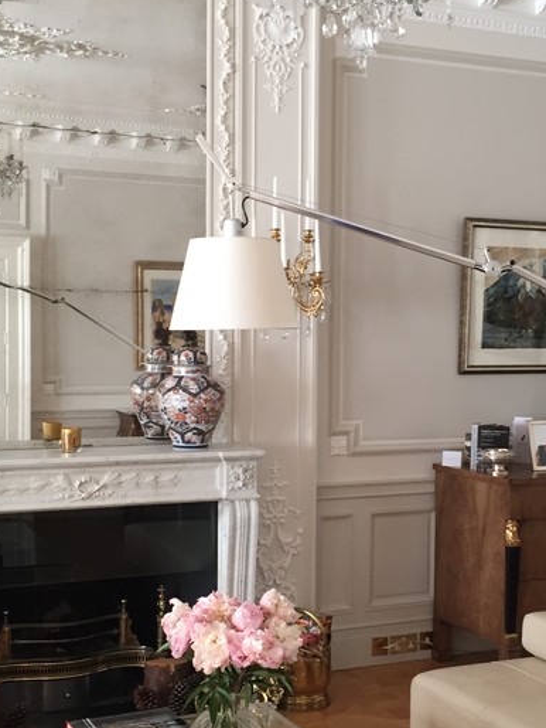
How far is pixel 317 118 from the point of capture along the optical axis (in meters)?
4.94

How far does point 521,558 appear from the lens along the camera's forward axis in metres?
4.83

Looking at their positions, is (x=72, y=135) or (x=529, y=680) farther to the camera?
(x=72, y=135)

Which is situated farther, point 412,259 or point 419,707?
point 412,259

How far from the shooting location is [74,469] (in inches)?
170

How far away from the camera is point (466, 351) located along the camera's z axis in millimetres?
5369

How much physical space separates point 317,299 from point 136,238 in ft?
2.49

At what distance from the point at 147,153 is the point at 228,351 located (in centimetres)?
84

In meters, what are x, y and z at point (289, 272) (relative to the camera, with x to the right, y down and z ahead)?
(0.07, -0.37, 4.80)

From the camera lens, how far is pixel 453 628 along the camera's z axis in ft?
17.6

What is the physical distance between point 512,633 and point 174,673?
4.55 feet

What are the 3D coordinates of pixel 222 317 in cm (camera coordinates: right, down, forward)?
(-13, -12, 320)

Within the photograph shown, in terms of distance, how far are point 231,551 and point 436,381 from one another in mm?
1331

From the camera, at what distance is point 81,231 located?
14.9 feet

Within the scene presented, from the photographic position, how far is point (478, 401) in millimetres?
5425

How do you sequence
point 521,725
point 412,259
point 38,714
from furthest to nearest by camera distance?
point 412,259, point 38,714, point 521,725

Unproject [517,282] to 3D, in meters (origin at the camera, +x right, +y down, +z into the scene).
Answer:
(1.13, -0.38, 5.45)

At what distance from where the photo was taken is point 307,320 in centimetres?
493

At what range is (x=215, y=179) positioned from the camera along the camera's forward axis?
476 cm

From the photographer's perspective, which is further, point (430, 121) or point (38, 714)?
point (430, 121)

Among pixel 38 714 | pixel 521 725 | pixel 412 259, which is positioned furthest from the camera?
pixel 412 259

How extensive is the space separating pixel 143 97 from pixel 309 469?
1639 millimetres

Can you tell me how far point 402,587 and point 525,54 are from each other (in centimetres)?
253
